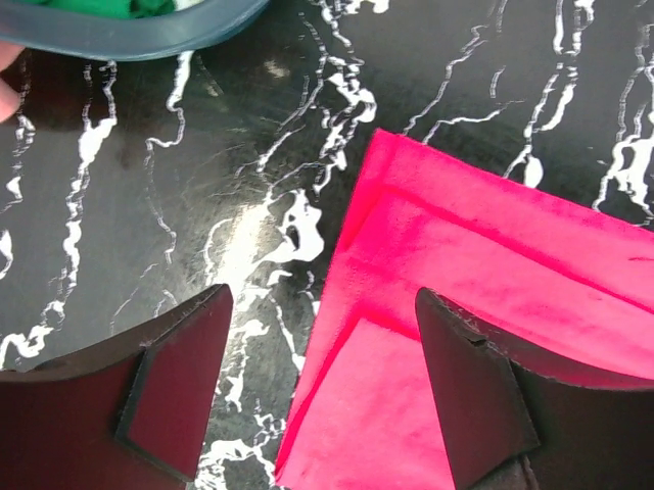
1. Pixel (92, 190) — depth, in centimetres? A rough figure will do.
22 centimetres.
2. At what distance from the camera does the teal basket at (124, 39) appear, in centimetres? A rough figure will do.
14 centimetres.
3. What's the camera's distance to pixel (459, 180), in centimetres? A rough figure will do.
22 centimetres.
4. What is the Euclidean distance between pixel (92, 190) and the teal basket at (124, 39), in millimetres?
109 millimetres.
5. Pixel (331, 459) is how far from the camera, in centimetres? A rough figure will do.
23 centimetres.
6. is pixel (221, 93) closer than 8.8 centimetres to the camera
No.
